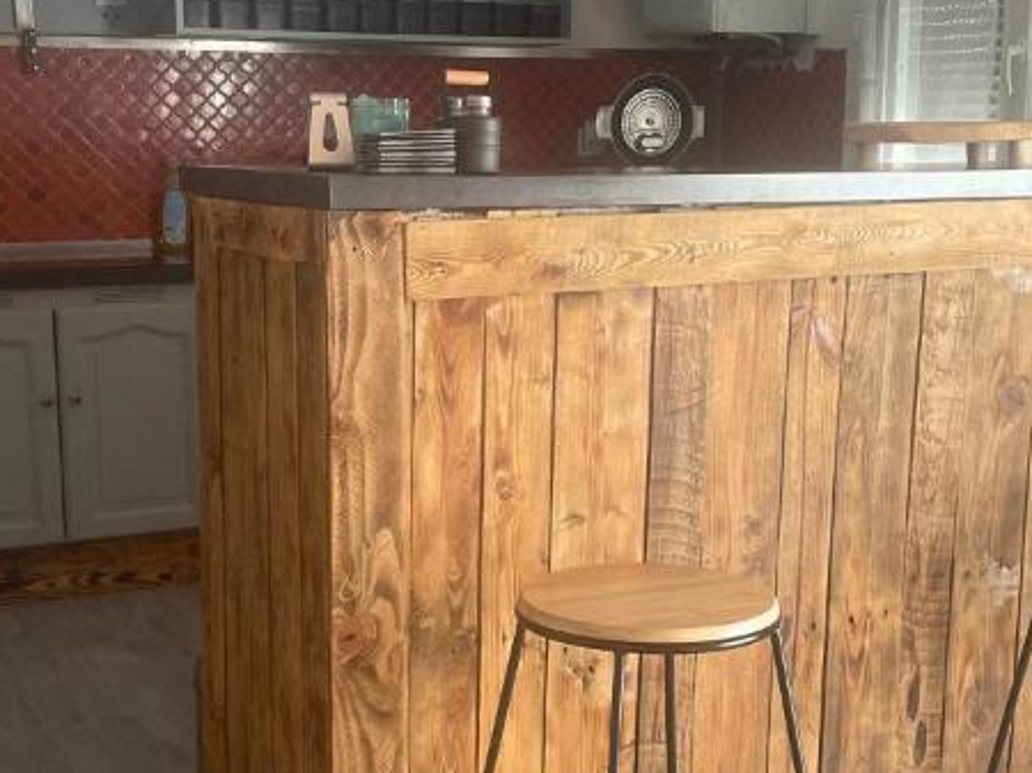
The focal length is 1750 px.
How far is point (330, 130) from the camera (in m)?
2.46
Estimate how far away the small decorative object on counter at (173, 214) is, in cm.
525.0
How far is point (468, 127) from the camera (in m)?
2.41
